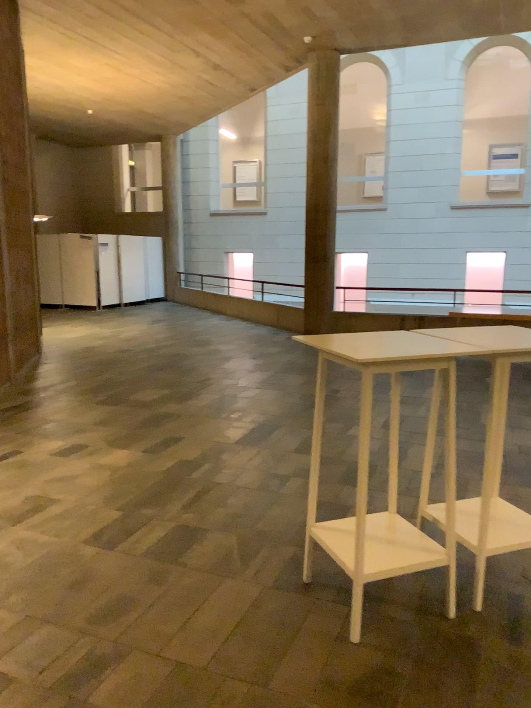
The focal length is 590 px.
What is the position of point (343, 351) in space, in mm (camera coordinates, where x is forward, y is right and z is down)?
(2338, 304, -3)

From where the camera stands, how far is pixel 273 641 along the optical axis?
2.35m

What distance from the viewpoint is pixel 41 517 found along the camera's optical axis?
3.43 m

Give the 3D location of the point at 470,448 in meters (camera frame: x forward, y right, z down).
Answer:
(4.32, 1.50, 0.71)

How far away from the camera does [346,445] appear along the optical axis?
4590 mm

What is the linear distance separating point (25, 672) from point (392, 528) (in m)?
1.61

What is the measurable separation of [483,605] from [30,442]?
3.49 meters

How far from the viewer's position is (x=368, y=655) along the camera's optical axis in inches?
89.4

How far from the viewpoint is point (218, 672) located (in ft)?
7.16

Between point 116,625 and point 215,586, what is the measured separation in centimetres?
49

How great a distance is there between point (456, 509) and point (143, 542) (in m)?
1.62

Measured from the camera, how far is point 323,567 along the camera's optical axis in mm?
2805

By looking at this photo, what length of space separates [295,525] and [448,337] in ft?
5.02

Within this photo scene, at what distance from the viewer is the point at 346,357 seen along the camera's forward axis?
2312 millimetres

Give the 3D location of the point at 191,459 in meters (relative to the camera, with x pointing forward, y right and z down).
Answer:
(4.35, -0.56, 0.79)

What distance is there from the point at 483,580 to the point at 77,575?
1939 mm

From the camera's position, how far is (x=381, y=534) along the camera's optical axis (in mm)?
2623

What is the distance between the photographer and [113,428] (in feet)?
16.3
